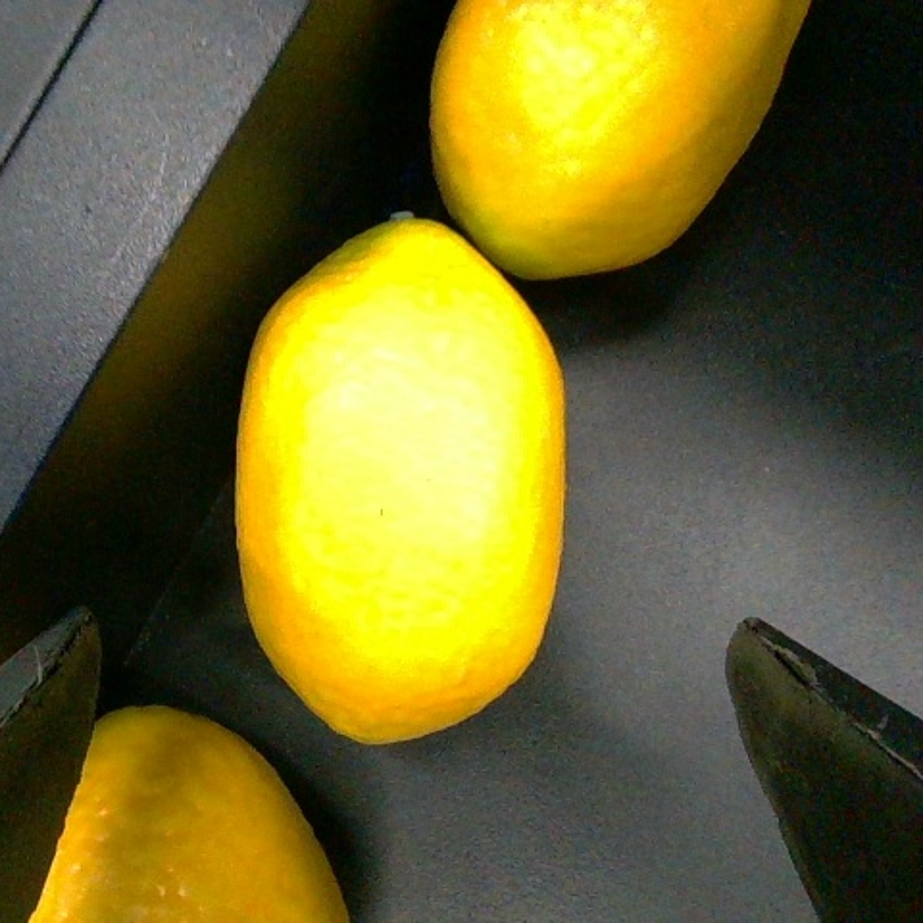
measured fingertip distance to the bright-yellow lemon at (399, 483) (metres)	0.021
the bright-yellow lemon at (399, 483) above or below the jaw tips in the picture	above
